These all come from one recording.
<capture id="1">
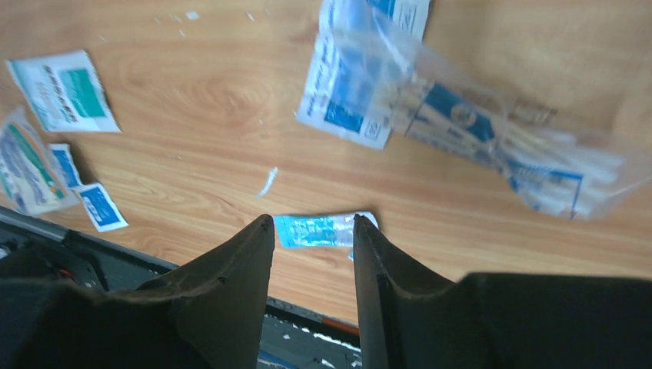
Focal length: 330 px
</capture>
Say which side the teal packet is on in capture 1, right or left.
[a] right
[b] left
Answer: b
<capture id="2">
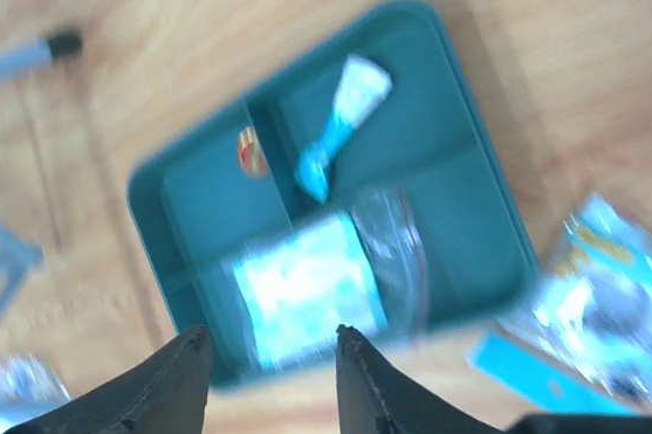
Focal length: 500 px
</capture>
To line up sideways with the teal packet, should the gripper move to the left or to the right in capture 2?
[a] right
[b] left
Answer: a
